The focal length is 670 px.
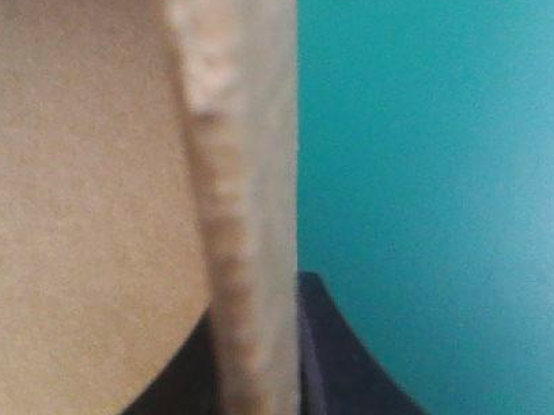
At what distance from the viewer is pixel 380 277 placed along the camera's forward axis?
0.36 metres

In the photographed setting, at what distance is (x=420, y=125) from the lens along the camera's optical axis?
1.220ft

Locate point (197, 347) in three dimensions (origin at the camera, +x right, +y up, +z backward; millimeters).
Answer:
(-11, -19, -93)

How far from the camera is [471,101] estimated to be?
36.3 centimetres

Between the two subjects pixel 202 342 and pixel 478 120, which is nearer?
pixel 202 342

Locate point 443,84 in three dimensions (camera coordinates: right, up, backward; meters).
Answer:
(0.093, 0.069, -0.373)

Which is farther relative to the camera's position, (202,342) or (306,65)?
(306,65)

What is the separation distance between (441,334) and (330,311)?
247 millimetres

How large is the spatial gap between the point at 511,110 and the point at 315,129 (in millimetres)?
109

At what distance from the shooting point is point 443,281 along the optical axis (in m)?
0.34

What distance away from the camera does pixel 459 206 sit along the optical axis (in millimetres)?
350

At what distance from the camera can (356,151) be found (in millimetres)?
383

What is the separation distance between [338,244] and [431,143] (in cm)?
7.5

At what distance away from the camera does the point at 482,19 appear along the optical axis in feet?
1.23

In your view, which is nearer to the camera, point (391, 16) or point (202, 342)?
point (202, 342)

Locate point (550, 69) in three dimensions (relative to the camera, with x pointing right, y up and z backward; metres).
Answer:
(0.142, 0.072, -0.349)

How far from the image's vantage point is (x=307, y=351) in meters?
0.09

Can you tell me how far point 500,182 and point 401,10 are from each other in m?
0.12

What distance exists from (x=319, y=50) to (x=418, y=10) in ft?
0.21

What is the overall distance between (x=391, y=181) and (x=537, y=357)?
0.11m

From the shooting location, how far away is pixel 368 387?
84 millimetres
